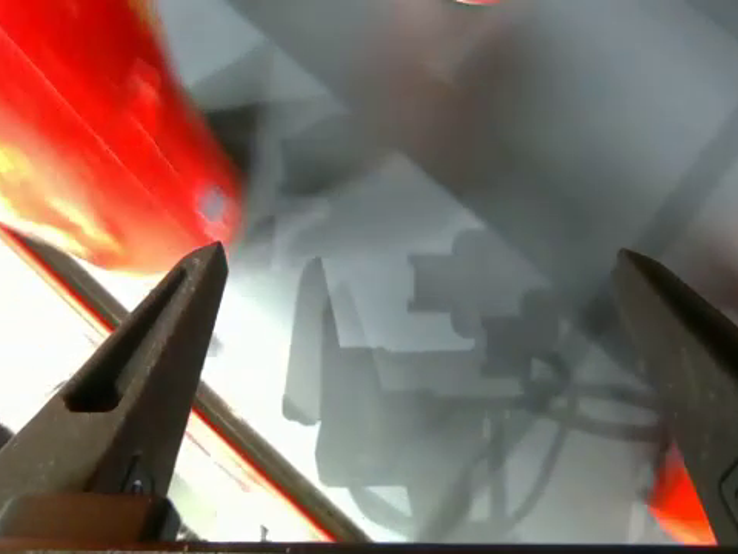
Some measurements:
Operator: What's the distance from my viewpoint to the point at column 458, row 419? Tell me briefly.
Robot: In this image, the depth of the point at column 458, row 419 is roughly 202 millimetres.
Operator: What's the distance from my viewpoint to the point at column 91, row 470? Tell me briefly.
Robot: In this image, the depth of the point at column 91, row 470 is roughly 66 millimetres.
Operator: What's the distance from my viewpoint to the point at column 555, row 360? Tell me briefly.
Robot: In this image, the depth of the point at column 555, row 360 is roughly 211 millimetres.
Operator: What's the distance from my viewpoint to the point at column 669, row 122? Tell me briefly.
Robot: In this image, the depth of the point at column 669, row 122 is roughly 243 millimetres.
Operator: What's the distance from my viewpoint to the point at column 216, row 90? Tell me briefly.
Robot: In this image, the depth of the point at column 216, row 90 is roughly 233 millimetres.
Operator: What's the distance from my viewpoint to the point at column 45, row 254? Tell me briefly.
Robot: In this image, the depth of the point at column 45, row 254 is roughly 211 millimetres.
